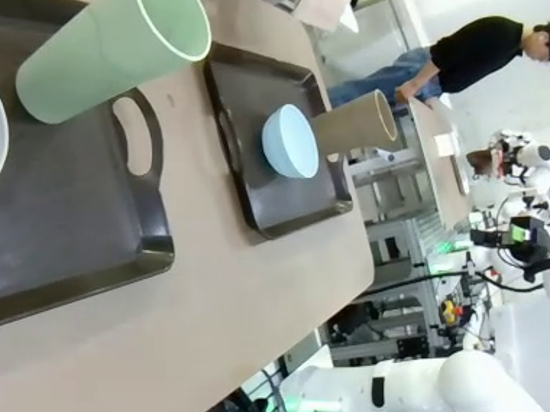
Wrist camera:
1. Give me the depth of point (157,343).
approx. 57.3 cm
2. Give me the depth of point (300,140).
approx. 87.0 cm
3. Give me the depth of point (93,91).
approx. 41.8 cm
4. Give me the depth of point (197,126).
approx. 74.4 cm
